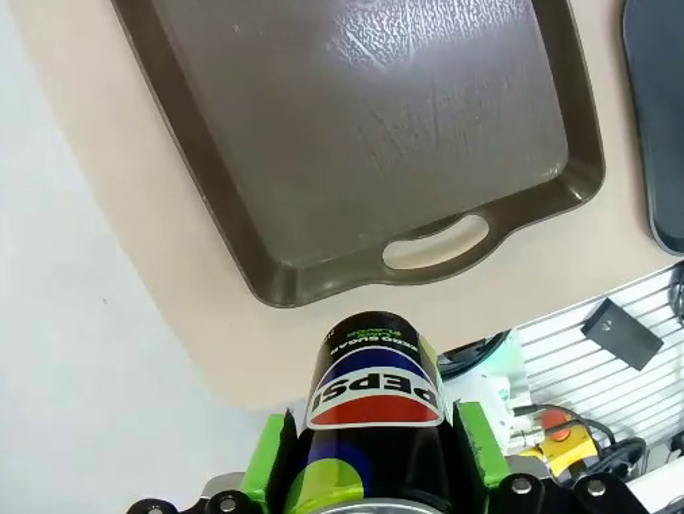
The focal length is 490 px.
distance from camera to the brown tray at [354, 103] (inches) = 13
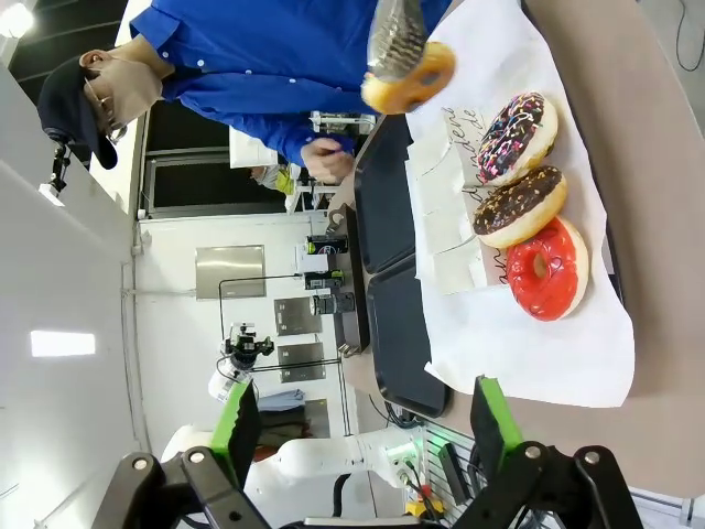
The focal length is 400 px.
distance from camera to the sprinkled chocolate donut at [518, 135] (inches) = 12
